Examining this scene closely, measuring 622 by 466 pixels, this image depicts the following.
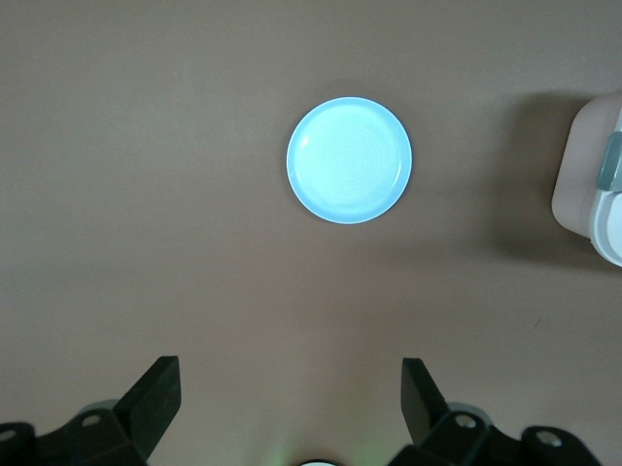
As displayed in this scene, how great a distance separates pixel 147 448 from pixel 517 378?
68.0 cm

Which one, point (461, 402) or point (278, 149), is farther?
point (461, 402)

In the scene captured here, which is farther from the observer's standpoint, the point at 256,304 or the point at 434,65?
the point at 256,304

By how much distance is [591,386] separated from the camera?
64.3 centimetres

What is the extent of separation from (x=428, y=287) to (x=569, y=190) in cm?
24.4

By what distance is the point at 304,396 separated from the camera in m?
0.67

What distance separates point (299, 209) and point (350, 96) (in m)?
0.19

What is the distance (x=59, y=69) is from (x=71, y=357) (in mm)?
491

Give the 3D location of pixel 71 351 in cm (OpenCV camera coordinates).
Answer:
(-43.9, 20.8, 67.6)

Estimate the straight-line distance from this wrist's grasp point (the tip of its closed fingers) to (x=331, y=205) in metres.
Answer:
0.44

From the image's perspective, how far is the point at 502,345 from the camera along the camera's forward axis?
0.63 meters

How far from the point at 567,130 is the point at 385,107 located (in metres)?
0.27

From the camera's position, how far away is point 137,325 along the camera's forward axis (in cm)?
65.8

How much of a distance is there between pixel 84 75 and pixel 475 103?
591 mm

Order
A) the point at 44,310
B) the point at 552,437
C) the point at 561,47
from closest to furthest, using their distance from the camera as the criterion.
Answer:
the point at 552,437, the point at 561,47, the point at 44,310

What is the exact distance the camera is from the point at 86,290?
648 millimetres

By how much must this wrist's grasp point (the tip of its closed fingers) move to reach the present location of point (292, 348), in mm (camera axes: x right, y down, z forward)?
(-28, 130, 490)

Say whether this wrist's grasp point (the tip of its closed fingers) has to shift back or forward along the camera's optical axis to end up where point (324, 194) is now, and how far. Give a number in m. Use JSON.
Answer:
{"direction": "forward", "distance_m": 0.423}

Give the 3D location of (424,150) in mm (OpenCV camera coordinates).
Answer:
(167, -131, 570)

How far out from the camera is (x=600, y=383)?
2.104ft

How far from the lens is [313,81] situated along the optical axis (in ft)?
1.82

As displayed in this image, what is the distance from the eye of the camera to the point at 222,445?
706 millimetres

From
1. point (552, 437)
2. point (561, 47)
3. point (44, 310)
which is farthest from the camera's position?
point (44, 310)

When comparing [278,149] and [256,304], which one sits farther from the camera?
[256,304]

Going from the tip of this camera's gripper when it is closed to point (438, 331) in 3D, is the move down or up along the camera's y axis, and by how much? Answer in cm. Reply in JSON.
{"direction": "down", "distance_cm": 9.7}

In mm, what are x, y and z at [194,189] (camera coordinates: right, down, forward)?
(-190, -76, 600)

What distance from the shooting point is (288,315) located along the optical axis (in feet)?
2.10
